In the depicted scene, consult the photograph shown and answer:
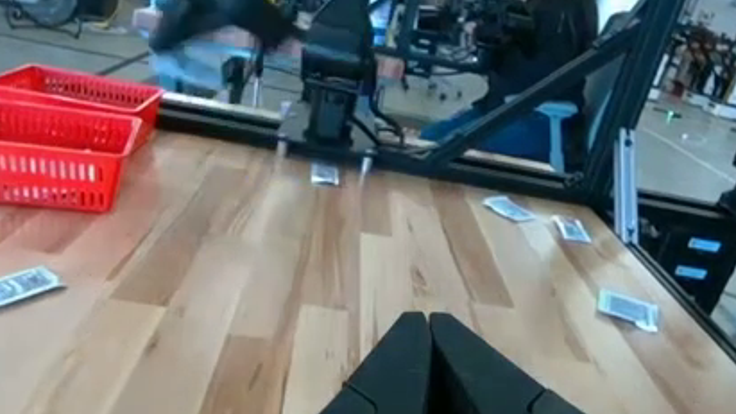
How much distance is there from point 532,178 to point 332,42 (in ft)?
1.085

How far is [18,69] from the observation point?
2.135 feet

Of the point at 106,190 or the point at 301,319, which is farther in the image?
the point at 106,190

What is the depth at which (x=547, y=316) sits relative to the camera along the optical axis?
1.618 feet

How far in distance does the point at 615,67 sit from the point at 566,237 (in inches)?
9.80

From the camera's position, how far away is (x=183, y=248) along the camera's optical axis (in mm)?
482

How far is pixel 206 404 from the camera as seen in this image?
1.056 ft

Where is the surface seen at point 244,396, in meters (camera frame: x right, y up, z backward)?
(-0.072, -0.110, -0.332)

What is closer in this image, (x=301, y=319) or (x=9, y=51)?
(x=301, y=319)

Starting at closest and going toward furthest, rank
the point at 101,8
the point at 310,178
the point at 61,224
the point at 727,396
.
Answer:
1. the point at 727,396
2. the point at 61,224
3. the point at 310,178
4. the point at 101,8

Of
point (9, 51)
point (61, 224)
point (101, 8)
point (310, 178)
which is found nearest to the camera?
point (61, 224)

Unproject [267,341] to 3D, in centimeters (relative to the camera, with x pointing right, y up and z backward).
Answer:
(-6.7, -9.0, -38.7)

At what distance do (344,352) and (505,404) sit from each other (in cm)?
33.4

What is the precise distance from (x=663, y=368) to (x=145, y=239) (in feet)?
1.422

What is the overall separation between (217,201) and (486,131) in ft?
1.212

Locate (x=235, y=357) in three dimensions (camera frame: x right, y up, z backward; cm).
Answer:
(-8.4, -9.5, -36.4)

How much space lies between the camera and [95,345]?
34.9 cm

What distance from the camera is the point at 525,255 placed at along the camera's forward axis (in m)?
0.604

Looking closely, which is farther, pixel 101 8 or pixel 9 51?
pixel 101 8

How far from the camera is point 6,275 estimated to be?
397 mm

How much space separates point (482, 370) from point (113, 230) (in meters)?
0.464

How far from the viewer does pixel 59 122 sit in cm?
58.6

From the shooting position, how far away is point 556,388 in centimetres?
39.7
